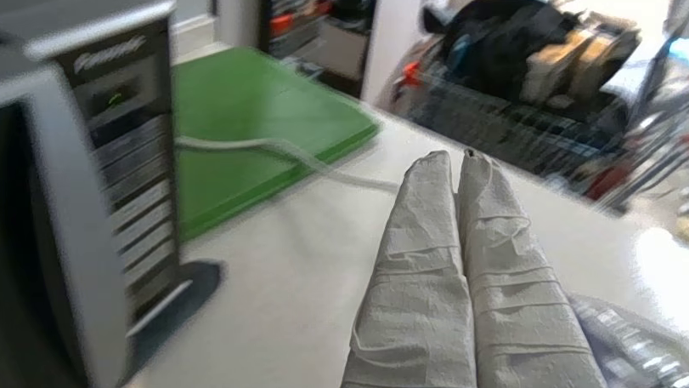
The depth at the spot at pixel (132, 194) is 38.6 cm.
The distance between the lens and the spot at pixel (625, 184) is 116.8 cm.
The distance from the camera to the spot at pixel (44, 161) is 27.0 cm.
